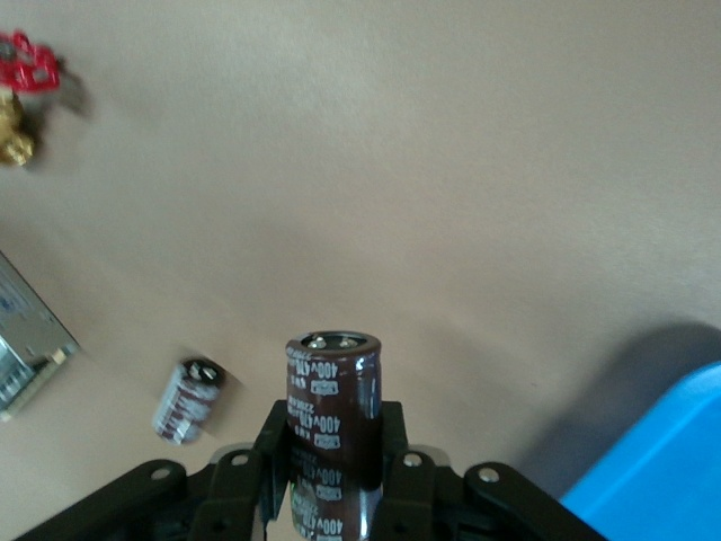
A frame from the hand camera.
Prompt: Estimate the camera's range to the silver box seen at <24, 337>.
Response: 11.0 in

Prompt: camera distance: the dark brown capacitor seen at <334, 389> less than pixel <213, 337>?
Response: yep

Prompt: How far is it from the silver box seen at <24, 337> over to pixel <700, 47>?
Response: 15.9 in

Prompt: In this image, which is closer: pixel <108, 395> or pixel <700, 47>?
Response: pixel <700, 47>

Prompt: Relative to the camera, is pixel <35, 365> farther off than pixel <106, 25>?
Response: yep

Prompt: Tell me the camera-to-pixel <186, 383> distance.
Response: 10.0 in

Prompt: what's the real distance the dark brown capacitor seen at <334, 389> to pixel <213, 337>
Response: 6.7 in

